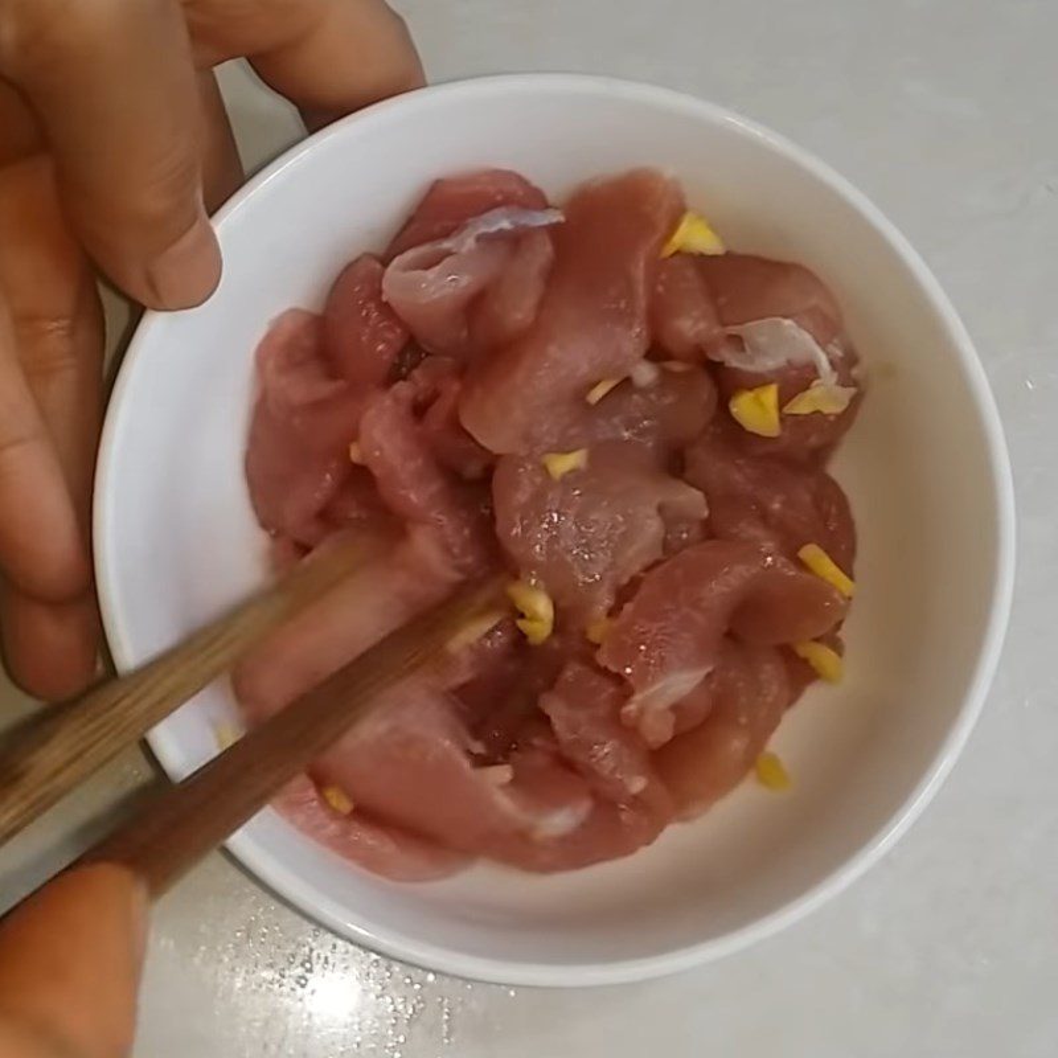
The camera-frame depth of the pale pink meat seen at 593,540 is 33.5 centimeters.
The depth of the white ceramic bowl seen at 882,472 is 34.6 centimeters.
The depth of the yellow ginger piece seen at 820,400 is 33.8 centimeters.
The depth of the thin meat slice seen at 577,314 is 33.2 centimeters.
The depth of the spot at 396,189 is 33.8 centimeters.
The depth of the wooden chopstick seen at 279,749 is 30.3 centimeters.
